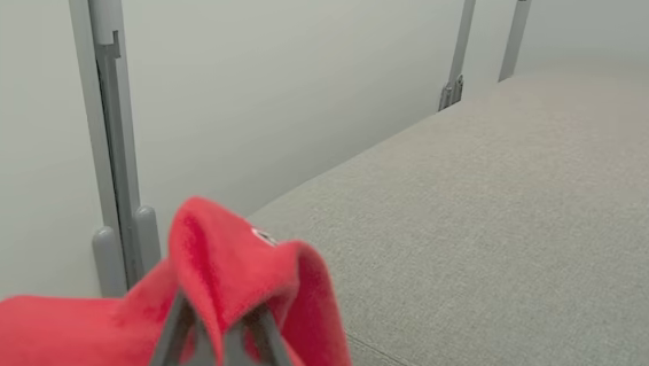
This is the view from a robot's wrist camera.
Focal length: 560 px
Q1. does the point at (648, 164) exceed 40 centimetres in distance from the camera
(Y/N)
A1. Y.

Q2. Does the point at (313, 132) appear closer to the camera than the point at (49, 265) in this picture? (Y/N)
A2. N.

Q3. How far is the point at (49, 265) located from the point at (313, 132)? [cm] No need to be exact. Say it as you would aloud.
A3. Sixty centimetres.

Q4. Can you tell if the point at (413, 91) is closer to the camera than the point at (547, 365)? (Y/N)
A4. N.

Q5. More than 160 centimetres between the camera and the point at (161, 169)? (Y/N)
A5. N.

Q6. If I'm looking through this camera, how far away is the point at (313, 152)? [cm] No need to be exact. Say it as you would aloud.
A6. One hundred seventeen centimetres.

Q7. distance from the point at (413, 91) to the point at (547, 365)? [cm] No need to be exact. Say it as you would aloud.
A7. One hundred eight centimetres.

